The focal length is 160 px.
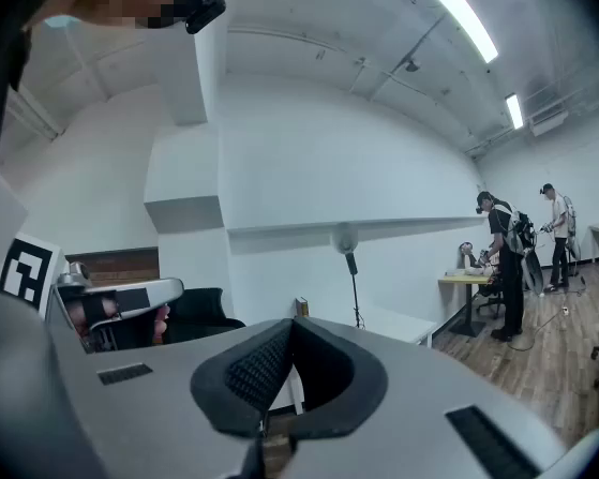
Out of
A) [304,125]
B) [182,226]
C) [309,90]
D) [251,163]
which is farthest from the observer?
[309,90]

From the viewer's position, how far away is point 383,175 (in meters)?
1.34

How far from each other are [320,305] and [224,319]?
716 mm

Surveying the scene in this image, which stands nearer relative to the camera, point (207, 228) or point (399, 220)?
point (207, 228)

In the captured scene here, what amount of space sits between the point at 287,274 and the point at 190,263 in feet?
2.03

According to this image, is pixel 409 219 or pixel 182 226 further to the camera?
pixel 409 219

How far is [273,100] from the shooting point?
1143mm

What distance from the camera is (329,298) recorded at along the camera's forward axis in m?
1.17

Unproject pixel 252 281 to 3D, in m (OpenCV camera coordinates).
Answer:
(-0.312, 0.278, 1.032)

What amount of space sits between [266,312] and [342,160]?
1.29 metres

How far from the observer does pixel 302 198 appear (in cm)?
105.6

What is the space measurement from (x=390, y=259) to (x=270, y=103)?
176.1 cm

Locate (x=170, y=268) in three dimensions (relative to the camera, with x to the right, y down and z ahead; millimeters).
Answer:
(-702, 161, 741)

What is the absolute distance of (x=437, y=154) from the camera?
1878 millimetres

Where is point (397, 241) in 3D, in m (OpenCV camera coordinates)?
(0.958, 0.023, 1.458)

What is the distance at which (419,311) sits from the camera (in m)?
1.44

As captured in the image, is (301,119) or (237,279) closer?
(237,279)

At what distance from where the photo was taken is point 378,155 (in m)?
1.38

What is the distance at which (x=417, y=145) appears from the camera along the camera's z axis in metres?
1.70

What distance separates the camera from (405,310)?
1.37 m

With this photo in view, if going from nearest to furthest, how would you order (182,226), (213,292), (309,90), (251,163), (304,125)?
(213,292), (182,226), (251,163), (304,125), (309,90)

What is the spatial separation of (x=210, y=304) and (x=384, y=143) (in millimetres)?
2014

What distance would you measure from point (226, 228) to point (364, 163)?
1237mm
